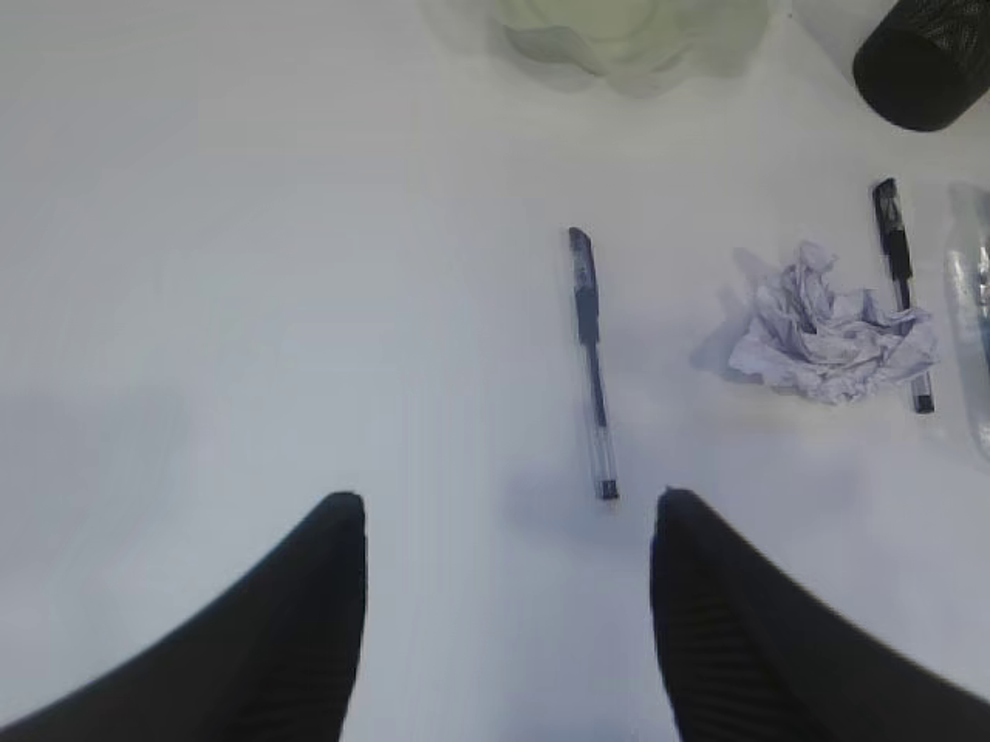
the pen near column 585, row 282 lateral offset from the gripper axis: 4.5 cm to the right
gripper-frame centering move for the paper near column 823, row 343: 16.7 cm to the right / 6.9 cm down
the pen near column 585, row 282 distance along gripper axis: 29.9 cm
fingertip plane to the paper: 27.2 cm
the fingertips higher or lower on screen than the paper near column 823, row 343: lower
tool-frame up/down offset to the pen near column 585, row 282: 4.4 cm down
